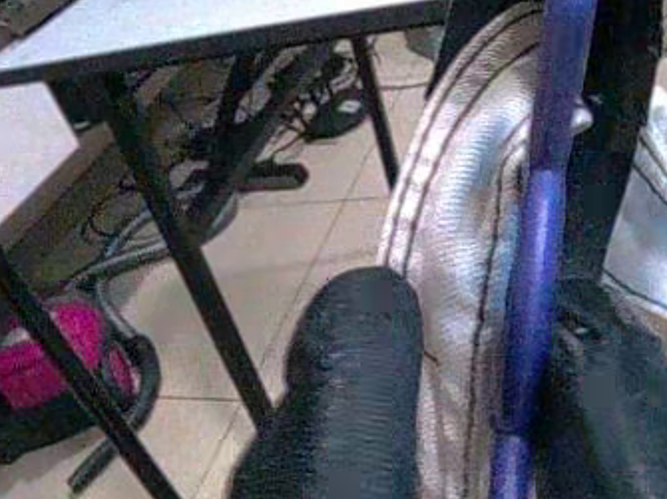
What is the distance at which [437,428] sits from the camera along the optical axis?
0.106 m

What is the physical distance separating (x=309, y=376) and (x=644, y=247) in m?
0.087

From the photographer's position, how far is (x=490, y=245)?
10.7cm

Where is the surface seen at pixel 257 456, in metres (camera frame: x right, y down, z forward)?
(-0.006, 0.017, 0.067)

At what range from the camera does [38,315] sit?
0.715 metres

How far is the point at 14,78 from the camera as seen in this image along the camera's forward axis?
710mm

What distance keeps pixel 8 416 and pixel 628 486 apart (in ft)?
4.148

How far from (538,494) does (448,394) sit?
2.5cm

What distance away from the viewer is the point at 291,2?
61.0 centimetres

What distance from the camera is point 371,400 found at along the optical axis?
0.070 meters

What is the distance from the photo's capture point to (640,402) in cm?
6.8

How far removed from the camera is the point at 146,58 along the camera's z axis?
646mm

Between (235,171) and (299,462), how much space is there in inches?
31.64

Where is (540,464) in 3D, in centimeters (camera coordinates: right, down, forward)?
(2.1, 2.2, 8.0)

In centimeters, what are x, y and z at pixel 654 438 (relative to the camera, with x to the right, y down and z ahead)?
(2.6, 1.6, 6.4)

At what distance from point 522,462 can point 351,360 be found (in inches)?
0.88

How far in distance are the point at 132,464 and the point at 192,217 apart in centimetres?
25.2

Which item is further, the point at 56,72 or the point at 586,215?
the point at 56,72

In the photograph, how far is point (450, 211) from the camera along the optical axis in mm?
111
